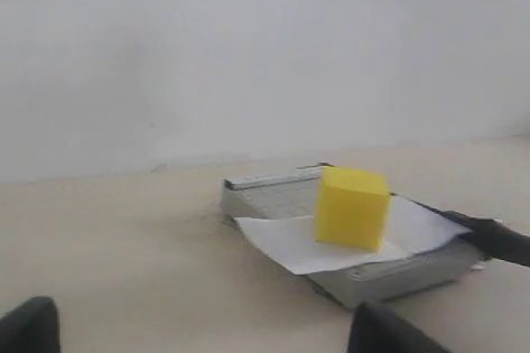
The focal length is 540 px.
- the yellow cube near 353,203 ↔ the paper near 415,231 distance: 4.4 inches
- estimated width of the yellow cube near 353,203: 2.6 inches
